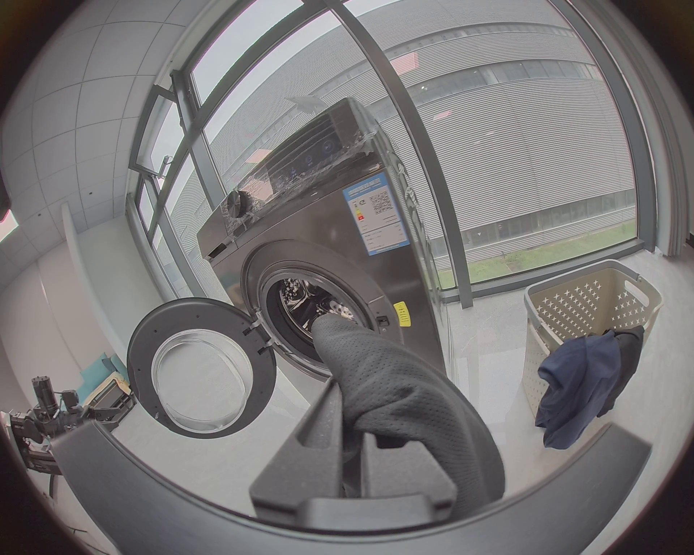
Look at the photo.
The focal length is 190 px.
> what depth is the spot at pixel (481, 329) at
(Unit: centimetres)
About 75.4 centimeters
> Estimate the distance that separates the spot at pixel (282, 258) and the spot at pixel (338, 183). (Unit: centimetres)
About 21.2 centimeters
> Is the spot at pixel (433, 189) nearer than 100 centimeters to the camera or not? True or false?
True
> Which sits closer to the camera, the spot at pixel (338, 183) or the spot at pixel (471, 281), in this frame?
The spot at pixel (338, 183)
> is the spot at pixel (282, 258) further away than 80 centimeters from cam
True or false?
False
